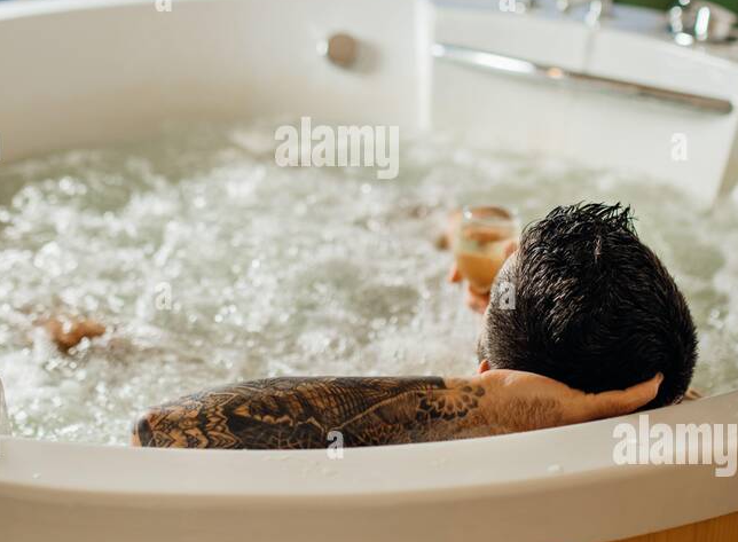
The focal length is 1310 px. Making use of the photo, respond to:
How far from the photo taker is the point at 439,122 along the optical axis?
279 centimetres

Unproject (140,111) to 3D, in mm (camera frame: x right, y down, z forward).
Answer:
(-493, -343, 2809)

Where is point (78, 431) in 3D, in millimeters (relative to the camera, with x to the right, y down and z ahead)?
(-342, 188, 1550)

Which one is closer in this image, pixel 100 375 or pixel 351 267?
pixel 100 375

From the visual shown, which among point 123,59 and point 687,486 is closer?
point 687,486

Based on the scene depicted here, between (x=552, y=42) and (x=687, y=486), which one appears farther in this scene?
(x=552, y=42)

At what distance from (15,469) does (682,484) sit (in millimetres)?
551

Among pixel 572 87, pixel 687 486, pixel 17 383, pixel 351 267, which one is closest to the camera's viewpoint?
pixel 687 486

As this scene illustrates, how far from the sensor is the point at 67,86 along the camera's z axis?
2721mm

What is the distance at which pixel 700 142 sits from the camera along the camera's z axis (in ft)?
8.01

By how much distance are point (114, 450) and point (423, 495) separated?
26cm

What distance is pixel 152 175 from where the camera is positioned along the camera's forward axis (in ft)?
8.30

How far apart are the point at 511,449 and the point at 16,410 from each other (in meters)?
0.72

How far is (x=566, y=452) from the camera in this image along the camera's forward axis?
1.11 metres

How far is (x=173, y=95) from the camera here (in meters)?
2.85

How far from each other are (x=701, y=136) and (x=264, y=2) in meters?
1.02

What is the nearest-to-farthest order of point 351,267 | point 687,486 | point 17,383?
point 687,486
point 17,383
point 351,267

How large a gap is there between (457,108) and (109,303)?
1077mm

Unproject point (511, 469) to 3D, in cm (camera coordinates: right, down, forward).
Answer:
(12, 16, 109)

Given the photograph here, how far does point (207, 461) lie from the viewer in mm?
1086

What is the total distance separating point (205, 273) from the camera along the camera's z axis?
2.06 meters

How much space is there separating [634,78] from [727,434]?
1.54 m

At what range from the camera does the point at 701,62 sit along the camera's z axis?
8.08 ft
